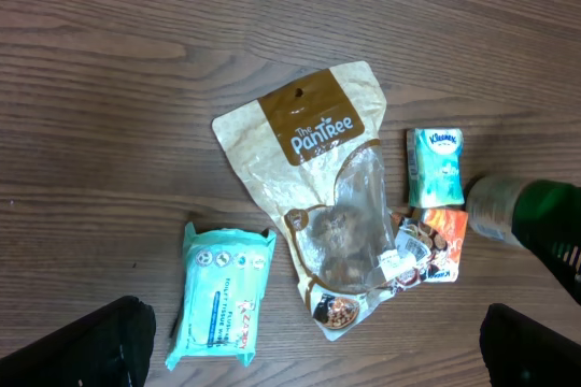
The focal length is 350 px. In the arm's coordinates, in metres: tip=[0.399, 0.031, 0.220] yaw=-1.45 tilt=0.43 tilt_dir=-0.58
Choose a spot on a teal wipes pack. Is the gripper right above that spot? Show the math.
Teal wipes pack: pixel (228, 254)
Spot straight below the gripper: (240, 199)
Offset right in the picture ≈ -0.013 m
Offset up in the picture ≈ -0.043 m
Picture right, in the arm's axes = (cos(yaw), sin(yaw)) = (cos(-1.45), sin(-1.45)) = (0.121, -0.993)
Picture up, in the arm's axes = (-sin(yaw), cos(yaw)) = (0.993, 0.121)
Move = offset right · picture right + offset up · picture up = -0.013 · (0.121, -0.993) + (-0.043) · (0.993, 0.121) = (-0.044, 0.008) m
Goal = tip + move = (0.399, 0.031) + (-0.044, 0.008) = (0.355, 0.039) m
Distance to move = √((-0.044)² + 0.008²) = 0.045 m
Lined up (within 0.02 m)? 0.045 ≥ 0.02, so no
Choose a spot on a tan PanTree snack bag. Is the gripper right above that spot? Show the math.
Tan PanTree snack bag: pixel (297, 138)
Spot straight below the gripper: (240, 199)
Offset right in the picture ≈ 0.043 m
Offset up in the picture ≈ 0.054 m
Picture right, in the arm's axes = (cos(yaw), sin(yaw)) = (cos(-1.45), sin(-1.45)) = (0.121, -0.993)
Picture up, in the arm's axes = (-sin(yaw), cos(yaw)) = (0.993, 0.121)
Move = offset right · picture right + offset up · picture up = 0.043 · (0.121, -0.993) + 0.054 · (0.993, 0.121) = (0.059, -0.036) m
Goal = tip + move = (0.399, 0.031) + (0.059, -0.036) = (0.458, -0.005) m
Distance to move = √(0.059² + (-0.036)²) = 0.069 m
Lined up (within 0.02 m)? 0.069 ≥ 0.02, so no
